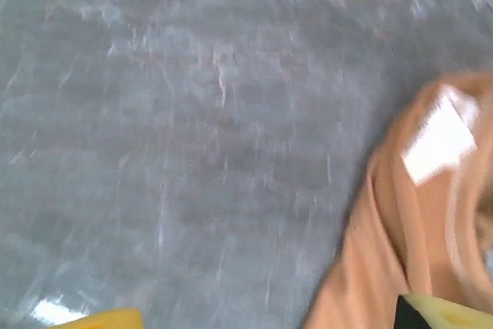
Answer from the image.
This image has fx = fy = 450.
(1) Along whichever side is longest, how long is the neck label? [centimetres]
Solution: roughly 3.6cm
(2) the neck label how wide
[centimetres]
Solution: roughly 1.8cm
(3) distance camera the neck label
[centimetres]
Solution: roughly 16.0cm
